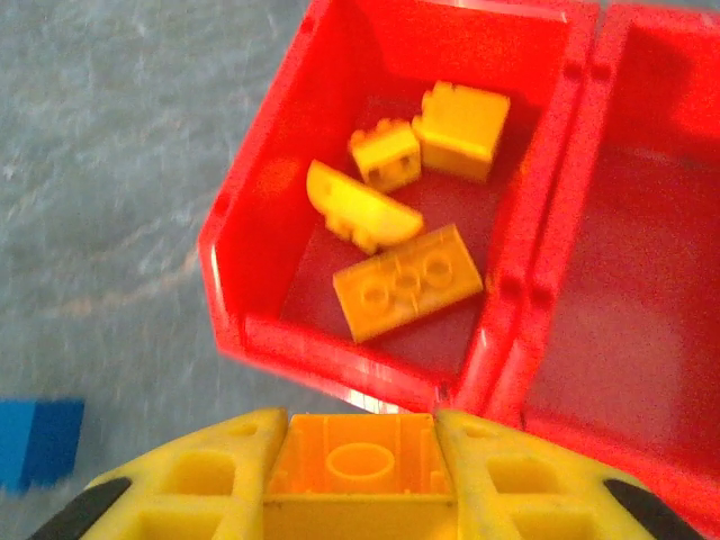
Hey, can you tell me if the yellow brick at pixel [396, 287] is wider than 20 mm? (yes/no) yes
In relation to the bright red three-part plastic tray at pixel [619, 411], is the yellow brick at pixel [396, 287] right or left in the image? left
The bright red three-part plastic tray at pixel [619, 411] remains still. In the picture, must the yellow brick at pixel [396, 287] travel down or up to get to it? down
